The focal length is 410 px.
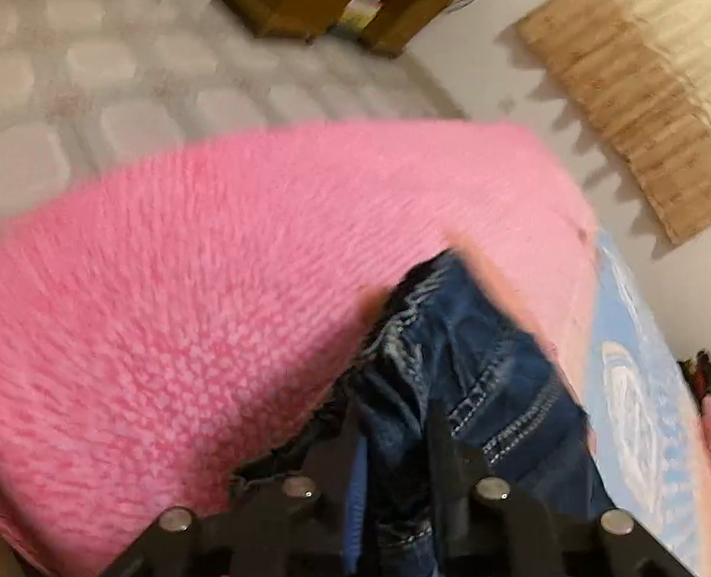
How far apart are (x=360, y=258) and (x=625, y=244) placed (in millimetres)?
2345

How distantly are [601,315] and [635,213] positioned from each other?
5.906 feet

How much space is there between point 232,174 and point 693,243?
2.506 metres

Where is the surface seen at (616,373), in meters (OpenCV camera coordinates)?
(0.418, 0.135, 0.550)

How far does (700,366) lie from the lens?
170.9 centimetres

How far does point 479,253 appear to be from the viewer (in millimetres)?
347

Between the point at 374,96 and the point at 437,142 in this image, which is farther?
the point at 374,96

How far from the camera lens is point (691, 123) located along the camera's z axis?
4.820ft

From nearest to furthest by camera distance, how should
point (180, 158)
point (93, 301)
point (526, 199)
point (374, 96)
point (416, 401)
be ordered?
point (416, 401)
point (93, 301)
point (180, 158)
point (526, 199)
point (374, 96)

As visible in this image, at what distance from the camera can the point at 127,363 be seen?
14.9 cm

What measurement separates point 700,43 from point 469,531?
8.256 feet

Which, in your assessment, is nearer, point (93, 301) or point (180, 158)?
point (93, 301)

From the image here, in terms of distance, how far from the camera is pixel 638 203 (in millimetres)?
1860

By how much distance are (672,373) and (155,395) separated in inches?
62.96

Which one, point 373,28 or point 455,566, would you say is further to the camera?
point 373,28

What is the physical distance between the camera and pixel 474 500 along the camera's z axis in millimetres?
72

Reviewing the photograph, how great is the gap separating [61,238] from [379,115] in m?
1.665

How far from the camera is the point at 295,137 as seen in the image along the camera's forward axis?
0.290m

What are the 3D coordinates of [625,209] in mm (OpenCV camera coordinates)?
(1512, -475, 1920)

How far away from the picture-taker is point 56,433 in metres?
0.121

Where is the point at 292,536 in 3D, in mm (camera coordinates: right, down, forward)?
(-13, 46, 66)

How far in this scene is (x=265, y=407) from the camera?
17.1cm

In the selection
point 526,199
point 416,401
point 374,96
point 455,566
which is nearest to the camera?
point 455,566
